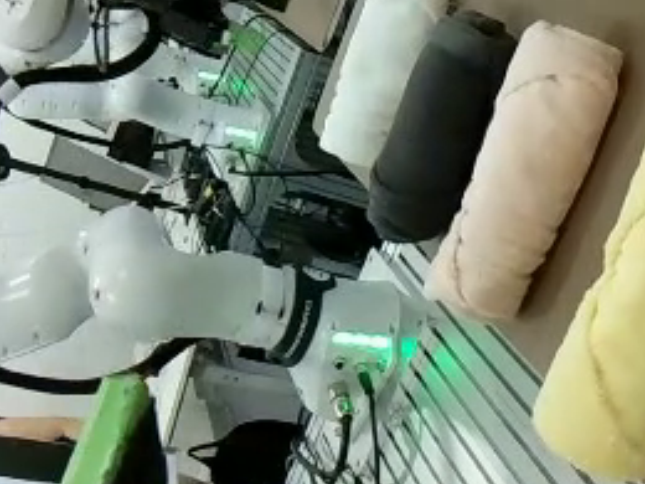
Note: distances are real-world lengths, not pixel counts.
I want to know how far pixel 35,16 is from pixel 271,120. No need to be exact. Roughly 134 centimeters
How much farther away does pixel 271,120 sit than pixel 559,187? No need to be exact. Roughly 164 centimeters
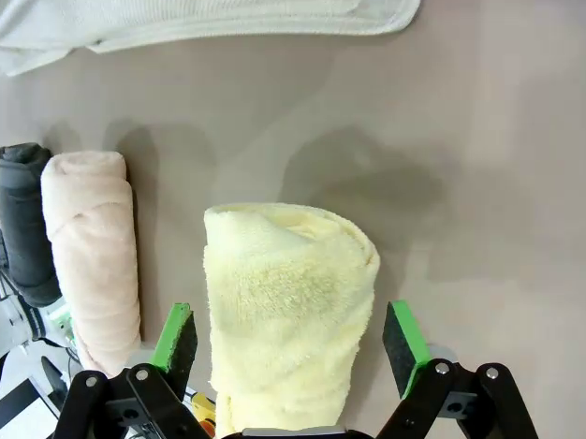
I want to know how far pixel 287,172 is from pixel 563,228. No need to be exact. Roughly 15 centimeters
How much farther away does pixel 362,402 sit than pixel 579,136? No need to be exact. Roughly 10 centimeters
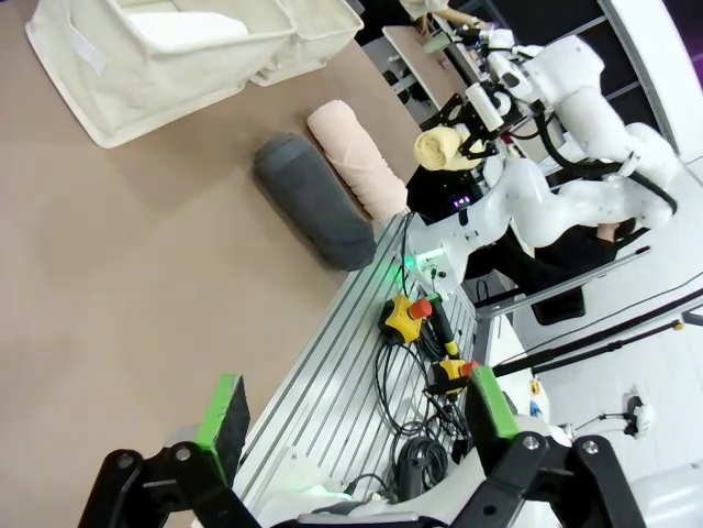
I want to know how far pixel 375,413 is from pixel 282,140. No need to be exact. Roughly 51 centimeters
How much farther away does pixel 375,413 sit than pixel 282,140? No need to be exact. Roughly 25 centimeters
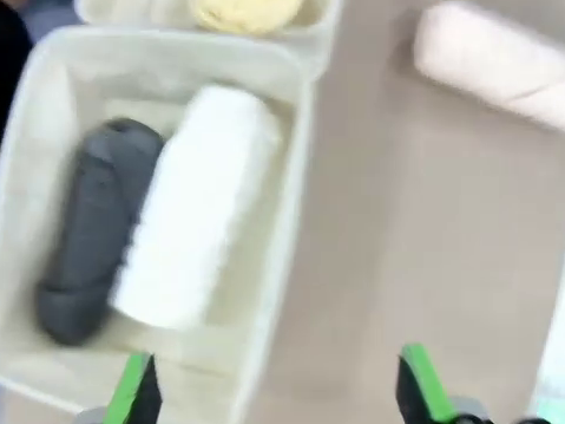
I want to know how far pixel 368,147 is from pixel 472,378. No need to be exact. Roughly 26 centimeters
